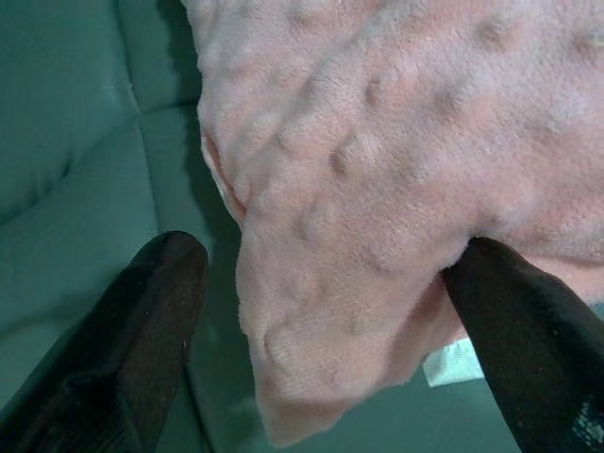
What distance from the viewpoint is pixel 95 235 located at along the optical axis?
21.2 cm

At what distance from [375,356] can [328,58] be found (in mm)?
80

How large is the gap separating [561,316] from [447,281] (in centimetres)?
3.5

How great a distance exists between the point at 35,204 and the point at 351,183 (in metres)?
0.23

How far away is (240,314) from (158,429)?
0.05 meters

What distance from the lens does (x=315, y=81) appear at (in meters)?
0.10

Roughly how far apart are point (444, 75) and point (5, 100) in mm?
273

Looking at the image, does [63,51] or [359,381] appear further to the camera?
[63,51]

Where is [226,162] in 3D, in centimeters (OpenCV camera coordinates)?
(-2.7, -2.1, 12.9)

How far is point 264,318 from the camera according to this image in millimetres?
110

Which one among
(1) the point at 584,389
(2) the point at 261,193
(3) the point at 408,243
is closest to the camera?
(1) the point at 584,389

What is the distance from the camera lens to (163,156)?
0.22 m

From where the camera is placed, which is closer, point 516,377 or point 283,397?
point 516,377

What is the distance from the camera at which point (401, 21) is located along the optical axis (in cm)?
8.5

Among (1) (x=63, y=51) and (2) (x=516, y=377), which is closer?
(2) (x=516, y=377)

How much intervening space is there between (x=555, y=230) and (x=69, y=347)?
0.325ft

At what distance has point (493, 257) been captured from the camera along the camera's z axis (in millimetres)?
81

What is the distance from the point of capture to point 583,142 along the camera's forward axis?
7.5 cm

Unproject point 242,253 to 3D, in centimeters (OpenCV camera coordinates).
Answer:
(-2.0, 0.9, 11.5)

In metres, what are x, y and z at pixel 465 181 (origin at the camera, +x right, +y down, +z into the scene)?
(0.033, -0.009, 0.079)

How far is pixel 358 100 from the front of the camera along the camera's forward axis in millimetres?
91

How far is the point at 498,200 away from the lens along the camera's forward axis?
0.08 metres

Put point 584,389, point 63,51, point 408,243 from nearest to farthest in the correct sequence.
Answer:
1. point 584,389
2. point 408,243
3. point 63,51
